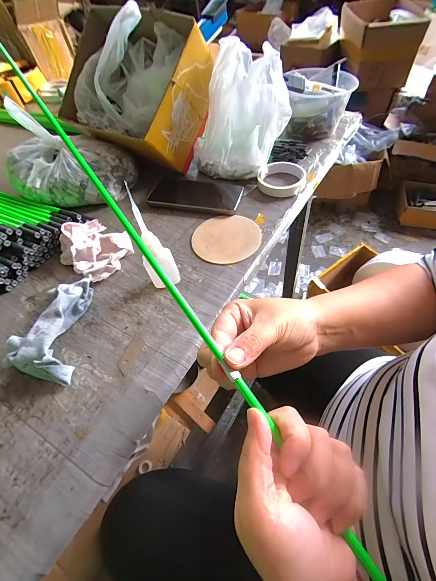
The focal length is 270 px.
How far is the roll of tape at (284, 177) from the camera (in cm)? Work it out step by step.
Endpoints: (257, 179), (306, 179)
Real size ≈ 9.1 cm
Size in pixels = 306 − 257 = 49 px
Depth = focal length × real size ÷ size in pixels = 270 × 9.1 ÷ 49 = 50.1 cm
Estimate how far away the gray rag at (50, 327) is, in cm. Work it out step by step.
Endpoints: (88, 277), (60, 385)
Real size ≈ 13.1 cm
Size in pixels = √((88 − 60)² + (385 − 277)²) = 112 px
Depth = focal length × real size ÷ size in pixels = 270 × 13.1 ÷ 112 = 31.6 cm
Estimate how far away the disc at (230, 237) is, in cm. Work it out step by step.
Endpoints: (190, 239), (261, 239)
Real size ≈ 11.1 cm
Size in pixels = 261 − 190 = 71 px
Depth = focal length × real size ÷ size in pixels = 270 × 11.1 ÷ 71 = 42.2 cm
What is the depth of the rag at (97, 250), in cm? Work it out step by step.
Endpoints: (60, 250), (134, 250)
Real size ≈ 10.9 cm
Size in pixels = 134 − 60 = 74 px
Depth = focal length × real size ÷ size in pixels = 270 × 10.9 ÷ 74 = 39.8 cm
